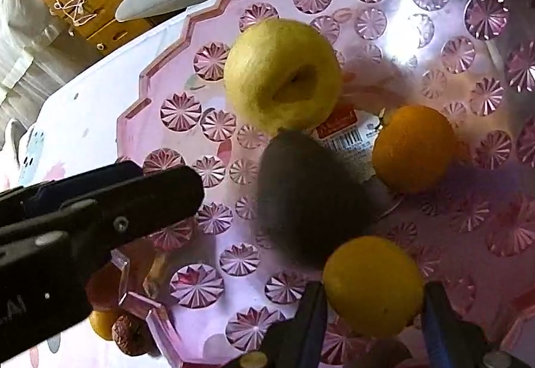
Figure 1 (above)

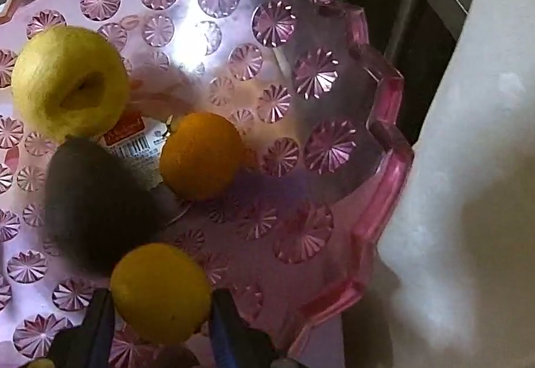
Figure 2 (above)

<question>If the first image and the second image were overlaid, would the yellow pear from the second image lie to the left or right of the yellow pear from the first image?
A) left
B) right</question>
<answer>A</answer>
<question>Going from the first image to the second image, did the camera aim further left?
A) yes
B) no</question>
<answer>B</answer>
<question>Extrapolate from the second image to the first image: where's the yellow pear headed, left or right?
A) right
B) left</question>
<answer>A</answer>
